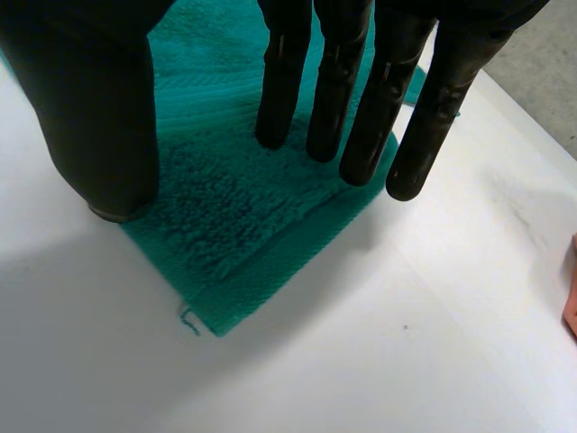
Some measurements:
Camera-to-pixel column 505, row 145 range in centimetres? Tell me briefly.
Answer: It's 37.0 cm away.
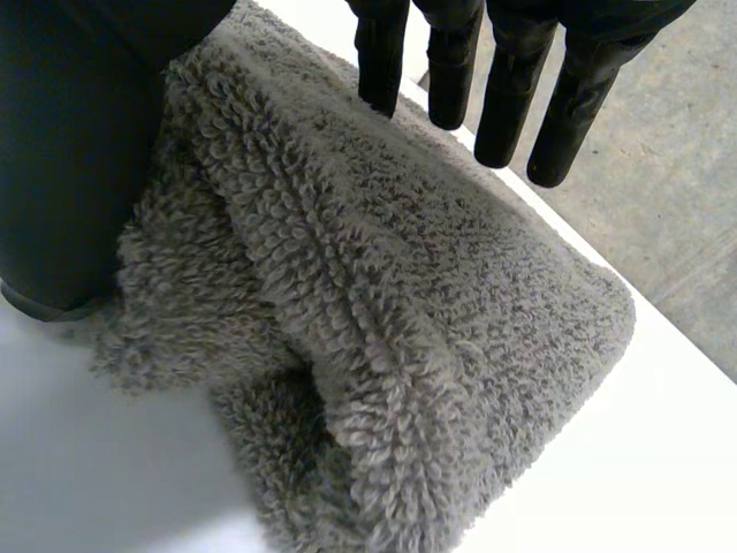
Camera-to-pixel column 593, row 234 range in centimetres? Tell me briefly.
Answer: It's 66.3 cm away.
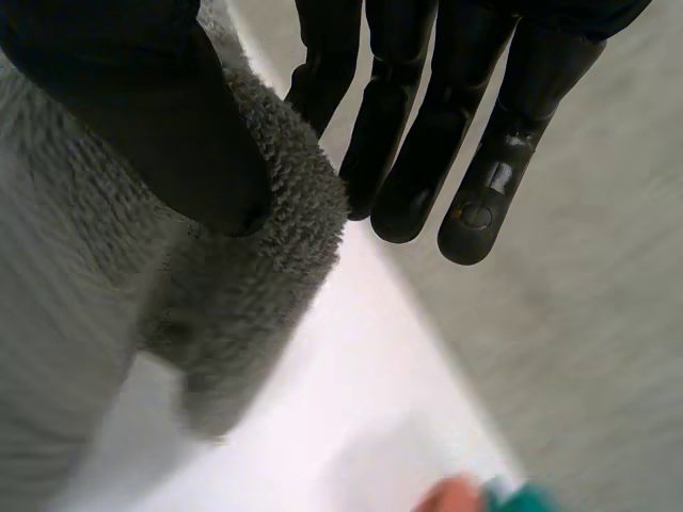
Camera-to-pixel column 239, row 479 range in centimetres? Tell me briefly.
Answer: It's 22.5 cm away.
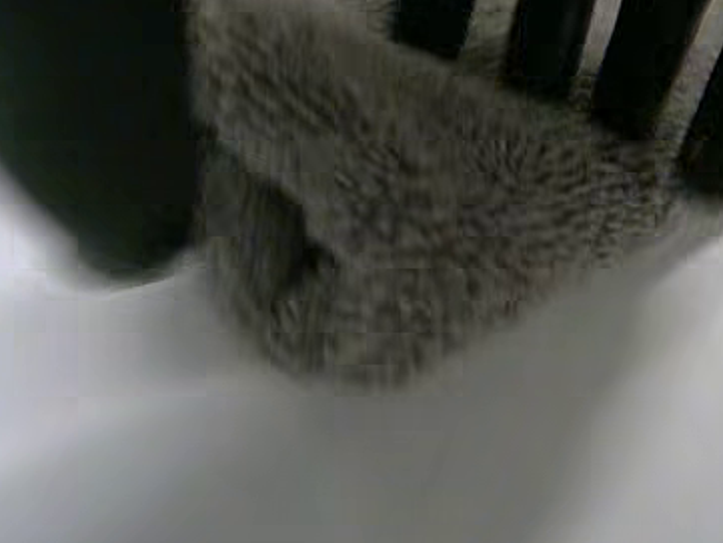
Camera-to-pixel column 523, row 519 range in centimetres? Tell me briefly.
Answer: It's 14.6 cm away.
